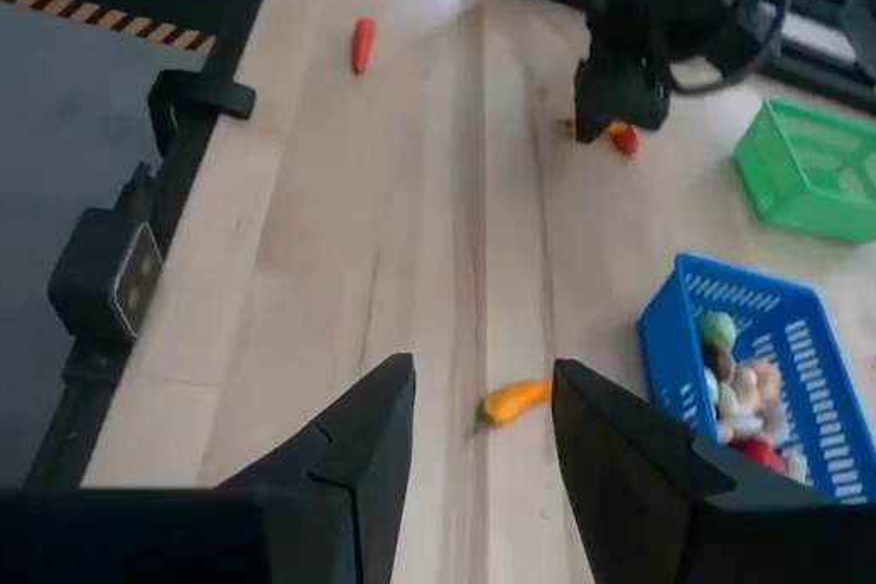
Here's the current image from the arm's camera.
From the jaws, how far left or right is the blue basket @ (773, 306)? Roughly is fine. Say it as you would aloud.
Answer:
Right: nine inches.
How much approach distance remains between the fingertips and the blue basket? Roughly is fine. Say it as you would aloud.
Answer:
Ten inches.
